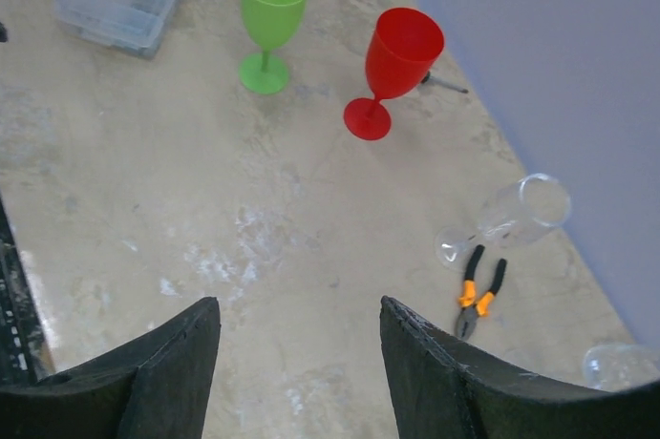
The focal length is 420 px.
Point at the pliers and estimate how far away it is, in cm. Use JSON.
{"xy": [475, 309], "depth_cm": 54.7}
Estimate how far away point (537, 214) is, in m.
0.416
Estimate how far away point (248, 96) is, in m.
0.605
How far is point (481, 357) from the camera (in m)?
0.090
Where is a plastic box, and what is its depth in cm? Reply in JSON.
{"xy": [120, 24], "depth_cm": 56.5}
